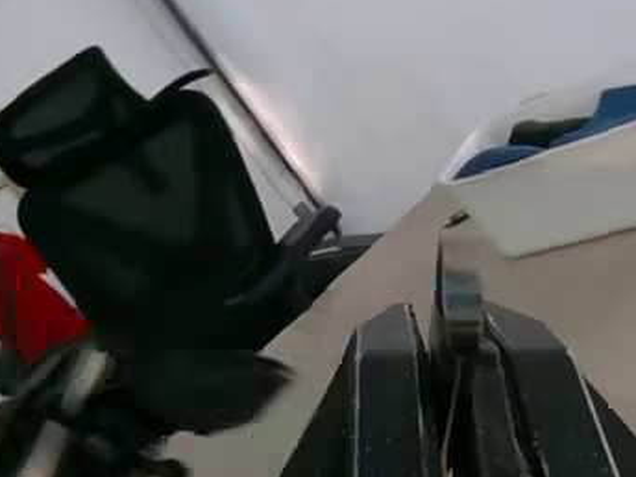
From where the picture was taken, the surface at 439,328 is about 7.7 centimeters away.
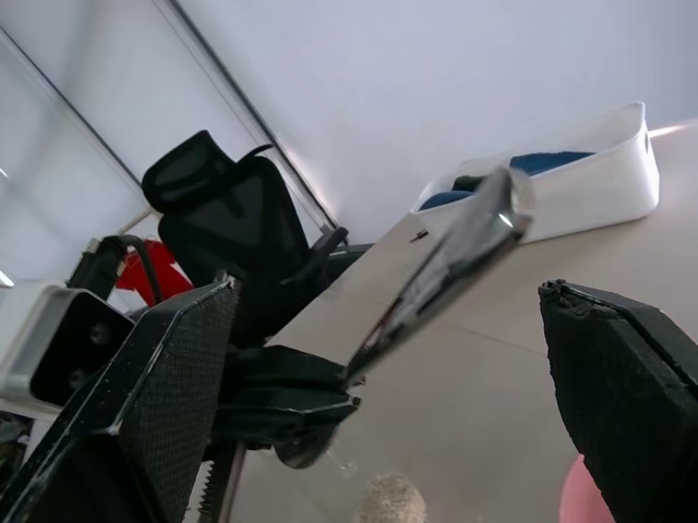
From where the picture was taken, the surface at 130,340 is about 6.8 centimeters away.
